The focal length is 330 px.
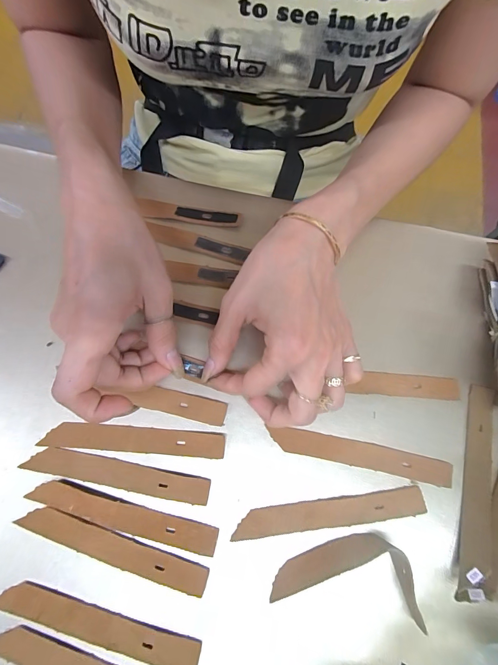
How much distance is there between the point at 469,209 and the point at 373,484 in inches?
48.25

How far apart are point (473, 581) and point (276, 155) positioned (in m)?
0.371

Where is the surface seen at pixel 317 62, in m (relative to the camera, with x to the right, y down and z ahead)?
(0.043, -0.169, 0.204)

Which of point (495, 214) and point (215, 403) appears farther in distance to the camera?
point (495, 214)

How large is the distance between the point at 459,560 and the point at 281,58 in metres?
0.333

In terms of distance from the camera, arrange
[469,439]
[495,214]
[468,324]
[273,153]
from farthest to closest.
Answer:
[495,214], [273,153], [468,324], [469,439]

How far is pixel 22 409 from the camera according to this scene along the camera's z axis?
234 mm

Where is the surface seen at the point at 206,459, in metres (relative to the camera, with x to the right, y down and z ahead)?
(-0.030, 0.087, 0.225)

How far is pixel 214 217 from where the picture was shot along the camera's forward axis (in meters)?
0.287

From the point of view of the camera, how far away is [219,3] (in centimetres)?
17.9

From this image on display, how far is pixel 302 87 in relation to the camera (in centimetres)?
22.5

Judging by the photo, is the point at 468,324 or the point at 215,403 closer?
the point at 215,403

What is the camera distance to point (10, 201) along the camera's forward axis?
0.290 metres

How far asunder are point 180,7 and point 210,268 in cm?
15.6

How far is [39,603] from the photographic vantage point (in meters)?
0.197

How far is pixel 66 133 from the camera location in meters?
0.217

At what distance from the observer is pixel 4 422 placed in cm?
23.1

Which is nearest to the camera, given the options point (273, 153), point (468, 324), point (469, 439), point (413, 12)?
point (413, 12)

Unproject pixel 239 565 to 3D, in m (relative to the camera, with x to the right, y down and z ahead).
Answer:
(-0.006, 0.146, 0.205)

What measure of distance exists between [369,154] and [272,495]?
0.826ft

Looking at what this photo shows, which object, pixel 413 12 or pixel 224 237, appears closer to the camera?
pixel 413 12

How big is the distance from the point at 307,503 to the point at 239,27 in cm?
29.5

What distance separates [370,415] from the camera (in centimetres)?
23.8
